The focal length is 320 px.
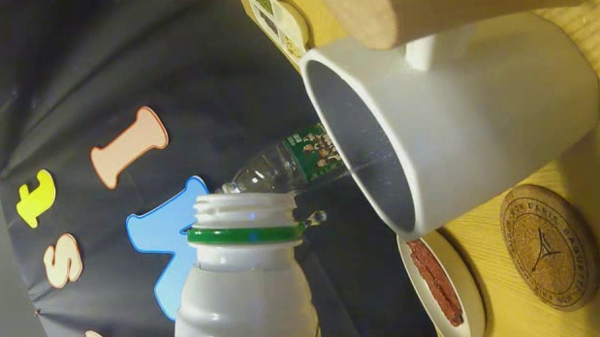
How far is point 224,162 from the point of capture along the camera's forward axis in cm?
80.4

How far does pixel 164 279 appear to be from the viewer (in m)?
0.766

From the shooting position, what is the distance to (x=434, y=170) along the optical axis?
0.242ft

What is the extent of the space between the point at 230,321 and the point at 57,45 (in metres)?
0.989

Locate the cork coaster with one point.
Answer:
(551, 248)

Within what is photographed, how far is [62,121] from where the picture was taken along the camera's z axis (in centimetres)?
81.7

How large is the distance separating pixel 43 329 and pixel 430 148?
4.848ft

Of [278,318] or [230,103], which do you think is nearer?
[278,318]

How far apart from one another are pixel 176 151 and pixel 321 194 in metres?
0.406

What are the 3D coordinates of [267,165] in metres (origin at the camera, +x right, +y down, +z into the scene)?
(-0.037, -0.005, 0.363)

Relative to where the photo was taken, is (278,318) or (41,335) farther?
(41,335)

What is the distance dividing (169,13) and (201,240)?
0.896 meters

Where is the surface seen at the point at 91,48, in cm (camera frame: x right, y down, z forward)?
(-56.0, -44.5, 72.0)

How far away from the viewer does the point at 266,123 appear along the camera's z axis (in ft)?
2.657

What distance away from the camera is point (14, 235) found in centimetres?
84.9

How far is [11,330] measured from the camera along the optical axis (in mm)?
796

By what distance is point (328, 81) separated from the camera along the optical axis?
113 millimetres

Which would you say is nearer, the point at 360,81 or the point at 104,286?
the point at 360,81

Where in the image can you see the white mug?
[467, 123]
